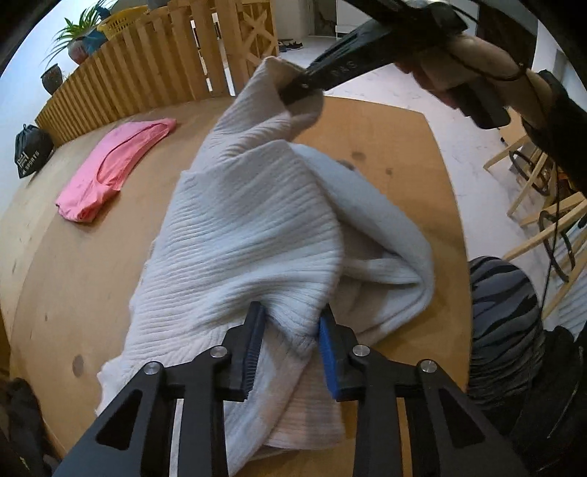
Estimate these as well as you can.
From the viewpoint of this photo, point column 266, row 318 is 10.9 centimeters away.
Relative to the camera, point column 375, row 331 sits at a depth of 12.7 centimeters.
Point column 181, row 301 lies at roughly 11.6 centimeters from the camera.
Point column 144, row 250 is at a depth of 22.4 centimeters.
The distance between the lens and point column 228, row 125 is 13.5 centimeters.
